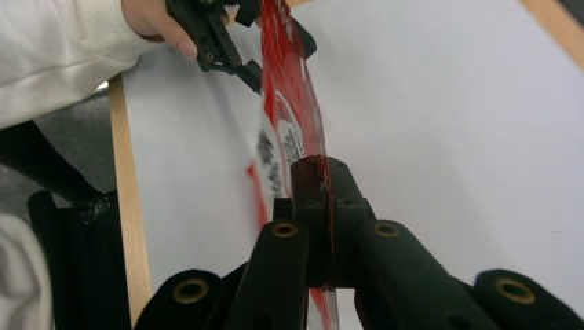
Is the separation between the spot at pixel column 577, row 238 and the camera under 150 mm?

Nope

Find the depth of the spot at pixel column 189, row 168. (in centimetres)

32.2 cm

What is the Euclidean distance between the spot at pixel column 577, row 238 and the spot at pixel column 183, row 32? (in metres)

0.395 m

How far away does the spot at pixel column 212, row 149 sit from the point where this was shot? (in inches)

12.9 in

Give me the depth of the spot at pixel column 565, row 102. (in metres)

0.322 m

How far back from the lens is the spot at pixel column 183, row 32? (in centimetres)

24.6 cm

